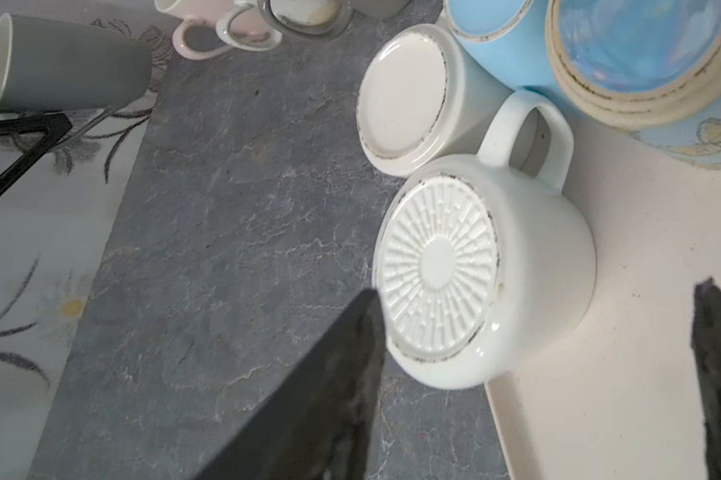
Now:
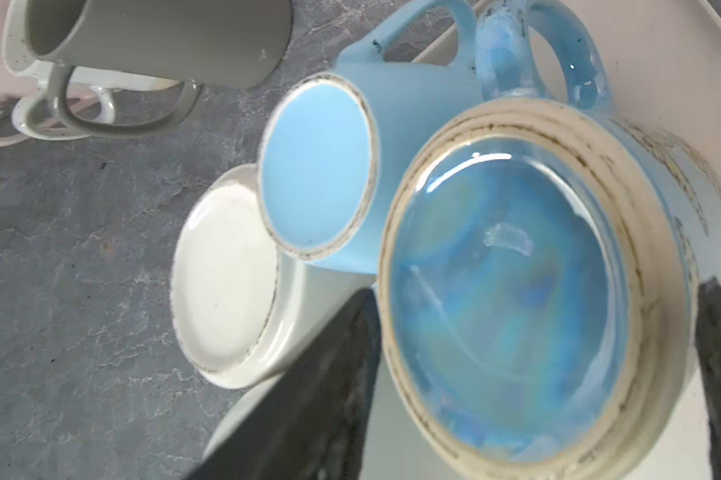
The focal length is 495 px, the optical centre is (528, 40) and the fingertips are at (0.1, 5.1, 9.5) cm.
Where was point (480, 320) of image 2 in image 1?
[623, 21]
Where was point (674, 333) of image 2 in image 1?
out of view
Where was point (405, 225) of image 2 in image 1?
out of view
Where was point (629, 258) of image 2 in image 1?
out of view
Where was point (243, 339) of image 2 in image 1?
[420, 132]
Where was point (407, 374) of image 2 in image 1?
[571, 67]
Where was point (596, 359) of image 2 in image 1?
[705, 17]
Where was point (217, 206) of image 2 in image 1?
[398, 45]
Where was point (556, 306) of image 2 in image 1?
out of view
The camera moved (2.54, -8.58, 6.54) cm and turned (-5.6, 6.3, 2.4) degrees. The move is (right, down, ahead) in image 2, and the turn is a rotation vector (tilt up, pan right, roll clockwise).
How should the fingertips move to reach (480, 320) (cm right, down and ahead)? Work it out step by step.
In image 1: (623, 21)
Lens distortion: small
Corrected for the turn = (623, 21) rotated by (5.6, -6.3, -2.4) degrees = (566, -30)
Parallax in y = -30 - 320 = -350 px
Pixels from centre = -30 - 40 = -70 px
Depth = (focal length × move down - pixels from centre × move ahead) / parallax = (495 × (-8.58) - (-70) × 6.54) / (-350) = (-4247.1 - (-457.8)) / (-350) = -3789.3 / (-350) = 10.8 cm
Right of the camera ≈ -1.1 cm
Down from the camera ≈ 5.7 cm
Offset = (right, down, depth) - fingertips = (-1.1, 5.7, 10.8) - (0.1, 5.1, 9.5) = (-1.2, 0.6, 1.3) cm
Between the fingers? maybe
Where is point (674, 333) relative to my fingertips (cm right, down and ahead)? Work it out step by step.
In image 1: out of view, so can't triangulate
Depth by eye ≈ 10.3 cm
Right of the camera ≈ 3.0 cm
Down from the camera ≈ 5.7 cm
Offset = (right, down, depth) - fingertips = (3.0, 5.7, 10.3) - (0.1, 5.1, 9.5) = (2.9, 0.6, 0.8) cm
Between the fingers? maybe
